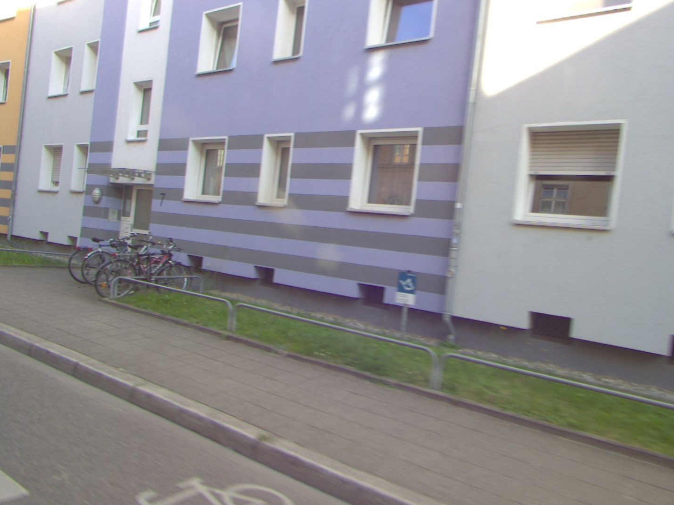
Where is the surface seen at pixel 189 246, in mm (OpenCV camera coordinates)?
(-3225, -128, 10640)

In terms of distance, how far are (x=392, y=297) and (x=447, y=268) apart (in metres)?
1.06

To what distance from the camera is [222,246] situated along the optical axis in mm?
9993

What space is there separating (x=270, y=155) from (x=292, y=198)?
1.23 metres

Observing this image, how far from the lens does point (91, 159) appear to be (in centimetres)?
1337

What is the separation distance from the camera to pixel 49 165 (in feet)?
50.2

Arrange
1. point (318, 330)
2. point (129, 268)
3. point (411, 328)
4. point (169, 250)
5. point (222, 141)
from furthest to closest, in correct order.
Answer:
point (169, 250) > point (222, 141) > point (129, 268) > point (411, 328) > point (318, 330)

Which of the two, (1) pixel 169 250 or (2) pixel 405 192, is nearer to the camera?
(2) pixel 405 192

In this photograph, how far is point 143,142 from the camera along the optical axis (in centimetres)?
1203

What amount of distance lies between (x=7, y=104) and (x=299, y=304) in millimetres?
14075

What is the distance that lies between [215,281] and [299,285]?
7.86 feet

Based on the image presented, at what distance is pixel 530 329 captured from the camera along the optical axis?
6.33 m

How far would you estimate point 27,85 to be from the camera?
52.4ft

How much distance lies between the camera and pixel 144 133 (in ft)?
42.4

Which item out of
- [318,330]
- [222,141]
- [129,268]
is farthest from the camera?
[222,141]

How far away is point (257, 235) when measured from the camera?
9425 mm

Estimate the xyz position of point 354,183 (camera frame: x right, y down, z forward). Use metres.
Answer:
(0.33, -1.16, 8.16)

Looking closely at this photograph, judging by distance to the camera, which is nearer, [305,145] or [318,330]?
[318,330]

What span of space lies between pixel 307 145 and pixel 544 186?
4345 mm

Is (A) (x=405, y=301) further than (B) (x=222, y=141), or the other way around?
(B) (x=222, y=141)

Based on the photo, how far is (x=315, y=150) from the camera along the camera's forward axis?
8.65 meters

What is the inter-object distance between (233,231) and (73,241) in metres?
6.82

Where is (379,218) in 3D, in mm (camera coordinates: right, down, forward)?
(723, -556, 7766)
